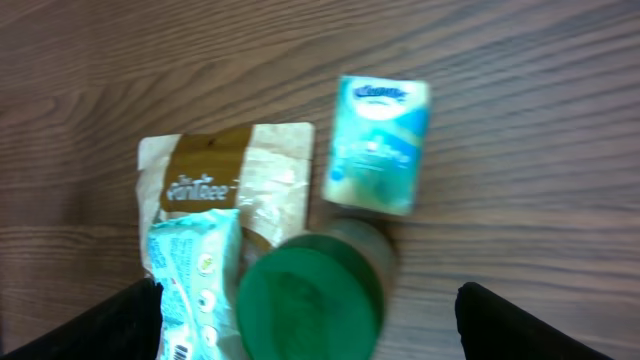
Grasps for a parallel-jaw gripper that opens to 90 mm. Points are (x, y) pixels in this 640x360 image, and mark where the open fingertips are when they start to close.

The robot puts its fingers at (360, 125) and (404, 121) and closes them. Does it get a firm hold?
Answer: No

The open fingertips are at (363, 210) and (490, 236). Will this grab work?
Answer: No

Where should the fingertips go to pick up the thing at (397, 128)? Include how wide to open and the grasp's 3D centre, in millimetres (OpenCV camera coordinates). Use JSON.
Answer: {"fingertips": [[324, 138], [442, 154]], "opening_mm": 73, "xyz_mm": [39, -20, 200]}

